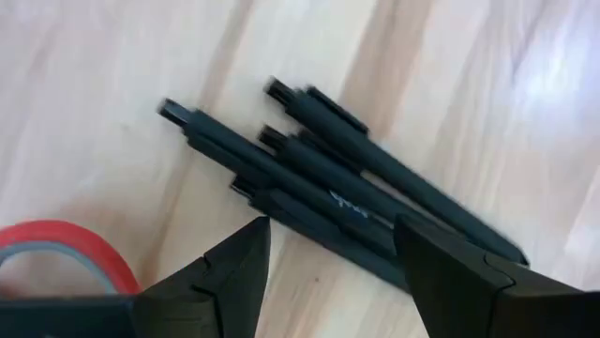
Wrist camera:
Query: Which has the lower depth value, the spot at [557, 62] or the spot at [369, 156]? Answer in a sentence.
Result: Pretty sure it's the spot at [369, 156].
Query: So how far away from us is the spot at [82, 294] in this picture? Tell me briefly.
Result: Around 102 millimeters.
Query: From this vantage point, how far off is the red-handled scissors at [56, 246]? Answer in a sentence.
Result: The red-handled scissors at [56, 246] sit about 93 millimeters away.
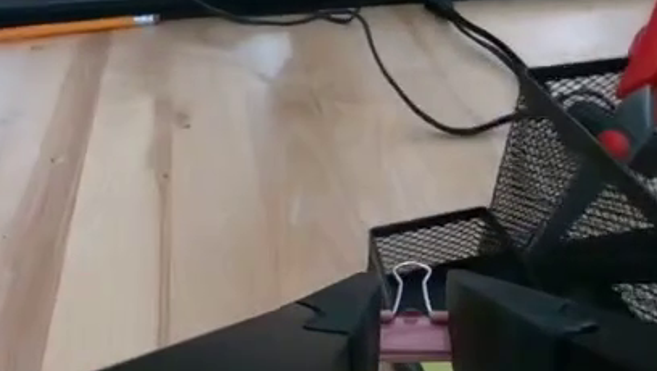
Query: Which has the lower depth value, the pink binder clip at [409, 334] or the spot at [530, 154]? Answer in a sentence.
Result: Pretty sure it's the pink binder clip at [409, 334].
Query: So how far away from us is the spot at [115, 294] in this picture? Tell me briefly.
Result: Around 230 millimeters.
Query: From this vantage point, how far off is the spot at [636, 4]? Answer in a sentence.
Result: The spot at [636, 4] sits about 485 millimeters away.
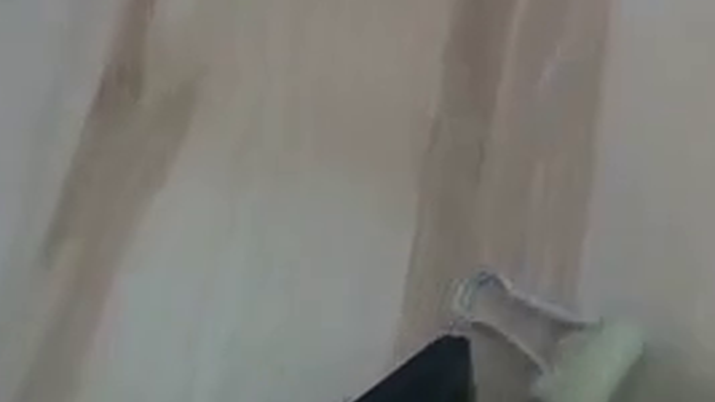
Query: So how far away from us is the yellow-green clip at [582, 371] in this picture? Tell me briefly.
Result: Around 115 millimeters.
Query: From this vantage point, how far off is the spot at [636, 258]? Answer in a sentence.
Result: The spot at [636, 258] sits about 122 millimeters away.
